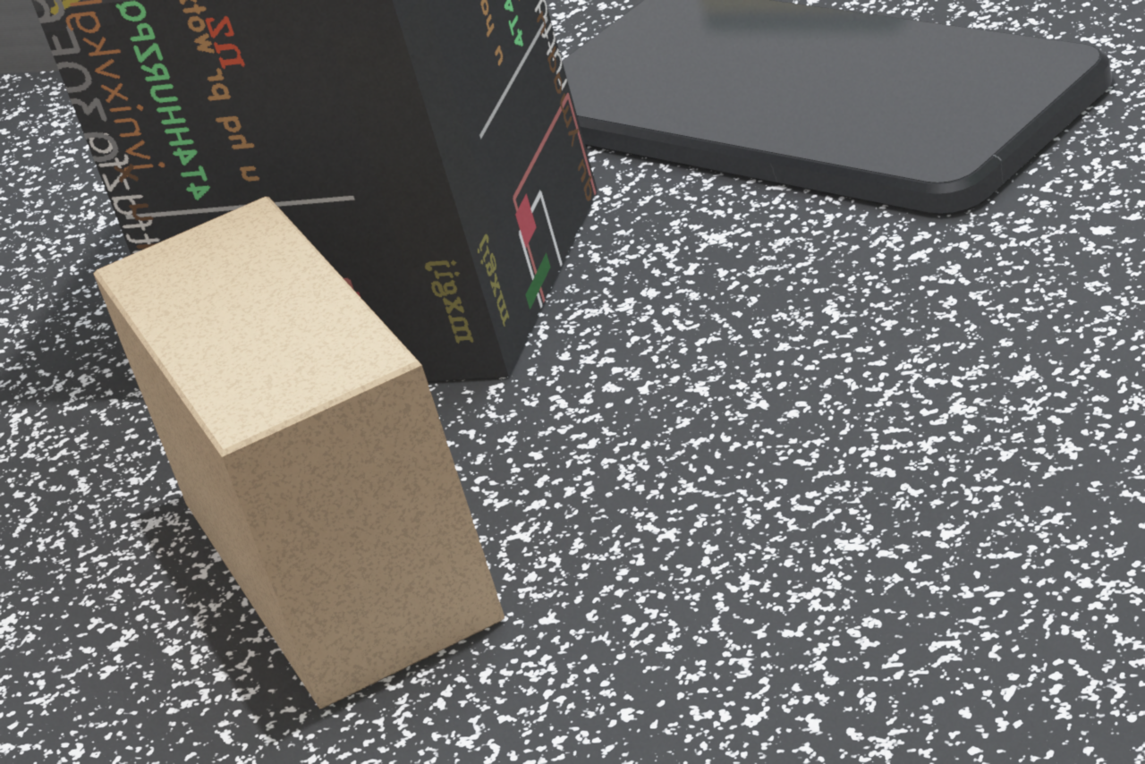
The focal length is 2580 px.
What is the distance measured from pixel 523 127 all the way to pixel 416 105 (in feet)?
0.181

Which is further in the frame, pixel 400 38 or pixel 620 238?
pixel 620 238

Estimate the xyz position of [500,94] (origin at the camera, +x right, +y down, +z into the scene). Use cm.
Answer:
(-1.6, -6.2, 56.0)

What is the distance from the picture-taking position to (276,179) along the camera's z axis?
0.541 metres

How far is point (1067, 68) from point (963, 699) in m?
0.207

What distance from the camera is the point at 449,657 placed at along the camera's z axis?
48.0 cm

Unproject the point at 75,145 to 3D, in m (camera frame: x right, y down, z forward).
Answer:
(-0.137, -0.065, 0.714)

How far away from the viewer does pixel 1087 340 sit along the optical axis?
1.690ft

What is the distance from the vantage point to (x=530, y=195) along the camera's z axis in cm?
57.4

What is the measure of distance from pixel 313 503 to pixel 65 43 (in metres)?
0.134

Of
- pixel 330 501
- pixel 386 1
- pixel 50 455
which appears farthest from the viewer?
pixel 50 455

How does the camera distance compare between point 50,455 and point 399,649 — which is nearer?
point 399,649

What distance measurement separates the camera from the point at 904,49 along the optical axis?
62.1cm

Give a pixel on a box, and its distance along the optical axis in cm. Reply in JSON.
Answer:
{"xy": [303, 447], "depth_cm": 45.1}

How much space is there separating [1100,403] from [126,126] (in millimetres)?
209

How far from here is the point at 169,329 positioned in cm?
48.6

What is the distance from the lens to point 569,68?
65.8 cm

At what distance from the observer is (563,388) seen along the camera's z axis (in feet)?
1.797
